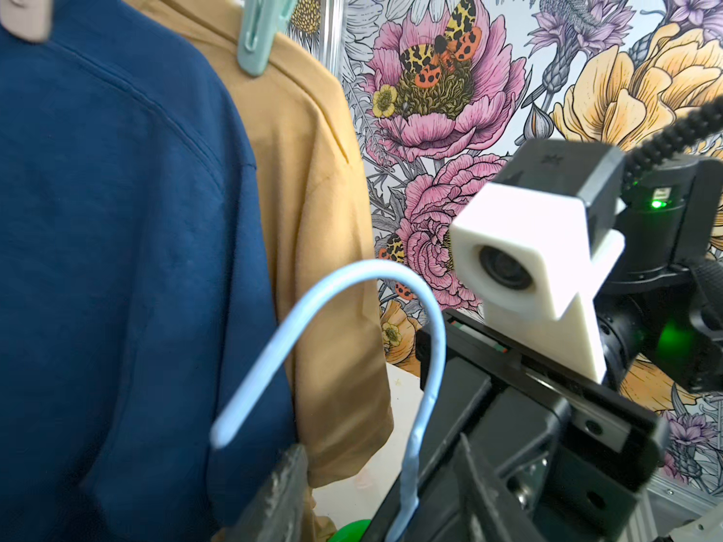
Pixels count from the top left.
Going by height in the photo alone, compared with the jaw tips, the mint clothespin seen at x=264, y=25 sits higher.
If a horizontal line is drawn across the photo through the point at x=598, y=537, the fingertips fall above it.
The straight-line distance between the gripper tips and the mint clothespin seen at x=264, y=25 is 18 cm.
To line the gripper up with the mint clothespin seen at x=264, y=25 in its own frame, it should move 6 cm left and 12 cm up.
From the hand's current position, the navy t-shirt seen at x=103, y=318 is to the left.
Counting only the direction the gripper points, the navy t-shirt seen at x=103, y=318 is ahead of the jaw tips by 9 cm.
